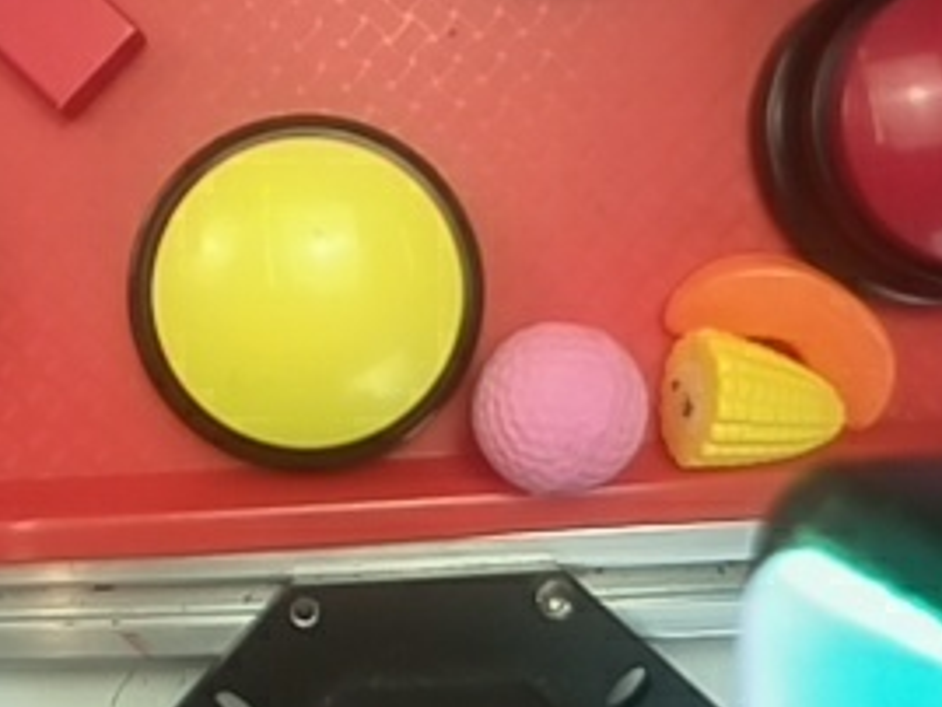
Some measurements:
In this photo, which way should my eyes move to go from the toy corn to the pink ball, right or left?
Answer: left
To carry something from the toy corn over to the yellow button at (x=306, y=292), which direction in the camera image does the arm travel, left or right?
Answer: left
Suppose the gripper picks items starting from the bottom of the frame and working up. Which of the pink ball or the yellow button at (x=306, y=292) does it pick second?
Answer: the yellow button
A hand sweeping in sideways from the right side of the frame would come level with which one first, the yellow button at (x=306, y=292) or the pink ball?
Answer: the pink ball
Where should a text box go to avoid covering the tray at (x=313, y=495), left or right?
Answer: right
